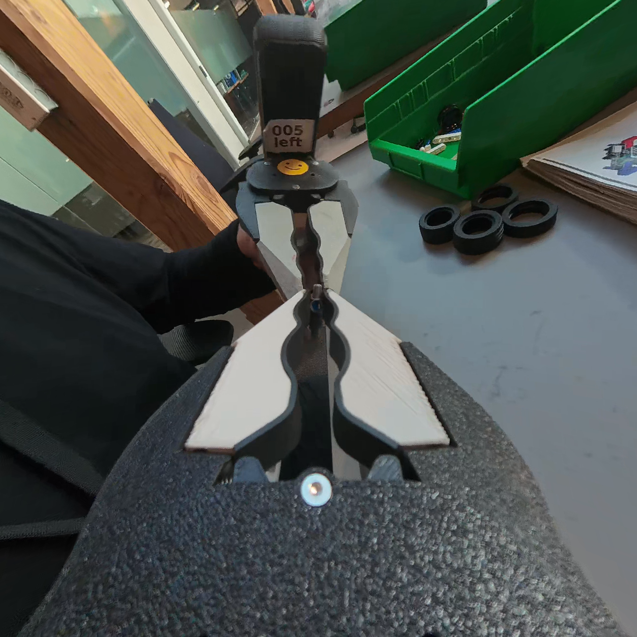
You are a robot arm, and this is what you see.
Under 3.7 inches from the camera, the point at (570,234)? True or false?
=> False
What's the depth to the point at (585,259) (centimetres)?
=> 21.9 centimetres
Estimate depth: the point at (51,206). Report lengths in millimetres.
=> 1724 millimetres
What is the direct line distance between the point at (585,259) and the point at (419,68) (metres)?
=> 0.357 metres
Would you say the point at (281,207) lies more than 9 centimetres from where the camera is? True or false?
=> True
